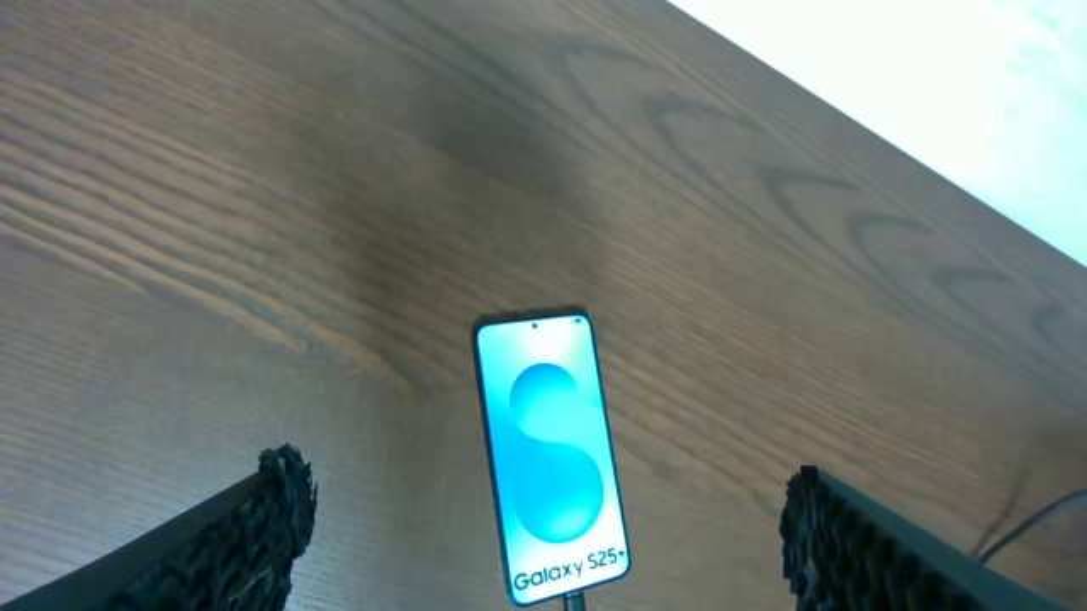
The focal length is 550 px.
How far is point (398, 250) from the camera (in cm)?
32.0
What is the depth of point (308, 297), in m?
0.297
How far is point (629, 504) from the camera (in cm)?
33.9
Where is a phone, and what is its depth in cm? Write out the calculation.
Position in the image: (537, 364)
Edges: (490, 463), (611, 445)
Size in the image = √((611 − 490)² + (463 − 445)²) = 122 px
Physical size ≈ 7.4 cm
Distance from the camera = focal length × physical size ÷ size in the image = 550 × 7.4 ÷ 122 = 33.4 cm
